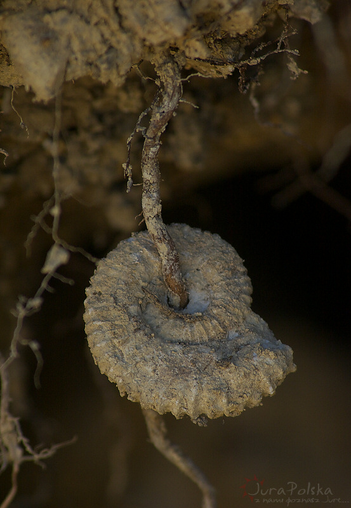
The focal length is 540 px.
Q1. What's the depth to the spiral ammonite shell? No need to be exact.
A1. 152 mm

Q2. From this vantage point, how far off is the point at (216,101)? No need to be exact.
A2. 224 mm

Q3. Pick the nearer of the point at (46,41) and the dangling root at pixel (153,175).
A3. the point at (46,41)

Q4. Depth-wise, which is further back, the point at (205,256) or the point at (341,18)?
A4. the point at (341,18)

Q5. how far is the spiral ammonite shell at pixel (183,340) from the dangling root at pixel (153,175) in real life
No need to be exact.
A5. 47 mm

